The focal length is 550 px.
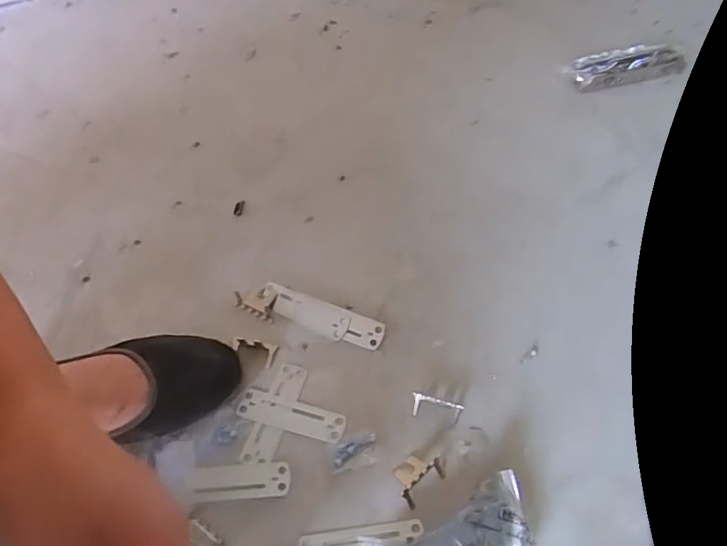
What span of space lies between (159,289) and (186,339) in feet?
0.302

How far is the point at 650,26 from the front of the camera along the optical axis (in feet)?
2.767

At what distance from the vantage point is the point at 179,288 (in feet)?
1.836

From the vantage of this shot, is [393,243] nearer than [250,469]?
No

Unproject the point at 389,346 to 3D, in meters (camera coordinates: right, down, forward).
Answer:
(0.024, 0.069, 0.512)

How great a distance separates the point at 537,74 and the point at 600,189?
227 millimetres

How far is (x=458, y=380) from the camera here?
0.492m

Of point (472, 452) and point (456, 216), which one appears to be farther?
point (456, 216)

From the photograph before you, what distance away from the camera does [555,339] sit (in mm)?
516

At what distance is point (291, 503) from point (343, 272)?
0.752ft

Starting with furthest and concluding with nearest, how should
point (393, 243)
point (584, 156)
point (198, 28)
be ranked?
point (198, 28), point (584, 156), point (393, 243)

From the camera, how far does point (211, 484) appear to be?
43.4 cm

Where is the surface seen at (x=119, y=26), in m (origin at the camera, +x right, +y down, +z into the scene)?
(-0.390, -0.393, 0.871)

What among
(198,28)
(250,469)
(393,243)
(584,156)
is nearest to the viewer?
(250,469)

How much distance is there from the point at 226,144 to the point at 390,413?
39.5cm

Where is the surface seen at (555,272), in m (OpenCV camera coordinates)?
(0.198, 0.000, 0.562)

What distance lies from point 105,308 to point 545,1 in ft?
2.615

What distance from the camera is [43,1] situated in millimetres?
908

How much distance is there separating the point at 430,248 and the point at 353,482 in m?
0.258

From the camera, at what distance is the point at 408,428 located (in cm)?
46.6

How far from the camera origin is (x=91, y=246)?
59.4 centimetres

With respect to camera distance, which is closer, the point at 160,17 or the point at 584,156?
the point at 584,156

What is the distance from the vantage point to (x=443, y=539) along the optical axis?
38.1cm
